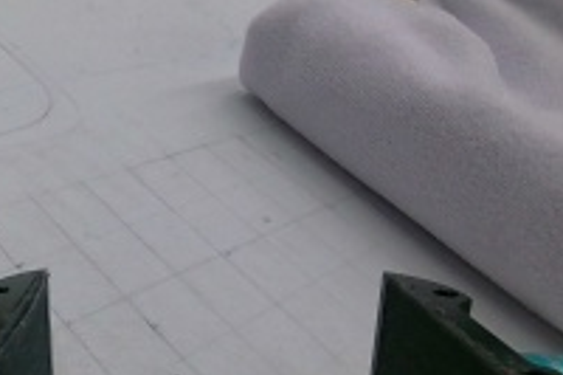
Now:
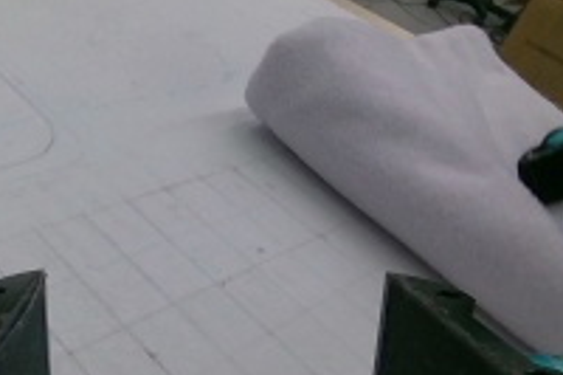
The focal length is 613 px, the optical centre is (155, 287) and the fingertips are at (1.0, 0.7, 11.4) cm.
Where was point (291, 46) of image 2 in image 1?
[280, 17]
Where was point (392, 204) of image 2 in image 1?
[400, 174]
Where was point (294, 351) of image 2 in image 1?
[302, 323]
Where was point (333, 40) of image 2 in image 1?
[327, 11]
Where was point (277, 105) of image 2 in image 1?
[268, 76]
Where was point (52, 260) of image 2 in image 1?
[49, 229]
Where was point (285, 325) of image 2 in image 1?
[293, 297]
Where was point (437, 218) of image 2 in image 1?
[445, 192]
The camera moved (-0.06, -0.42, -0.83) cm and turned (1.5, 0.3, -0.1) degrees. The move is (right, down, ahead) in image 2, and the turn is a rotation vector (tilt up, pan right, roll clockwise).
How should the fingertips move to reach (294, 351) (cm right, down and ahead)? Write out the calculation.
Match in image 1: (302, 323)
Lens distortion: small
Corrected for the turn = (302, 323) rotated by (-1.5, -0.3, 0.1) degrees = (299, 339)
Shift in y = 339 - 351 = -12 px
Pixels from centre = 339 - 287 = 52 px
Depth = (focal length * move down - pixels from centre * move ahead) / shift = (613 * (-0.42) - 52 * (-0.83)) / (-12) = (-257.46 - (-43.16)) / (-12) = -214.3 / (-12) = 17.9 cm
Right of the camera = (x - centre x) * depth / focal length = (294 - 155) * 17.9 / 613 = 4.1 cm
Down from the camera = (y - centre y) * depth / focal length = (351 - 287) * 17.9 / 613 = 1.9 cm
From the fingertips = (right, down, depth) - fingertips = (4.1, 1.9, 17.9) - (1.0, 0.7, 11.4) = (3.1, 1.2, 6.5) cm
Would the fingertips close on that exact spot? no
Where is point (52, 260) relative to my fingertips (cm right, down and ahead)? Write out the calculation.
Match in image 1: (49, 229)
Lens distortion: small
Corrected for the turn = (49, 229) rotated by (-1.5, -0.3, 0.1) degrees = (46, 245)
Shift in y = 245 - 260 = -15 px
Pixels from centre = 245 - 287 = -42 px
Depth = (focal length * move down - pixels from centre * move ahead) / shift = (613 * (-0.42) - (-42) * (-0.83)) / (-15) = (-257.46 - 34.86) / (-15) = -292.32 / (-15) = 19.5 cm
Right of the camera = (x - centre x) * depth / focal length = (52 - 155) * 19.5 / 613 = -3.3 cm
Down from the camera = (y - centre y) * depth / focal length = (260 - 287) * 19.5 / 613 = -0.9 cm
From the fingertips = (right, down, depth) - fingertips = (-3.3, -0.9, 19.5) - (1.0, 0.7, 11.4) = (-4.3, -1.6, 8.1) cm
Would the fingertips close on that exact spot? no
